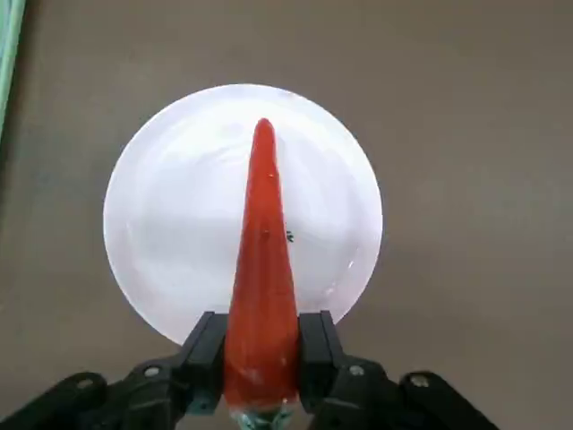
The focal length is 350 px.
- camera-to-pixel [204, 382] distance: 10 cm
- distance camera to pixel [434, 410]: 8 cm
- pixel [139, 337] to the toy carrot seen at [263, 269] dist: 16 cm
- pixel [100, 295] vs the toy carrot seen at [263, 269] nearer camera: the toy carrot seen at [263, 269]
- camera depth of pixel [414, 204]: 26 cm
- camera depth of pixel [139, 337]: 24 cm
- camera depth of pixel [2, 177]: 22 cm
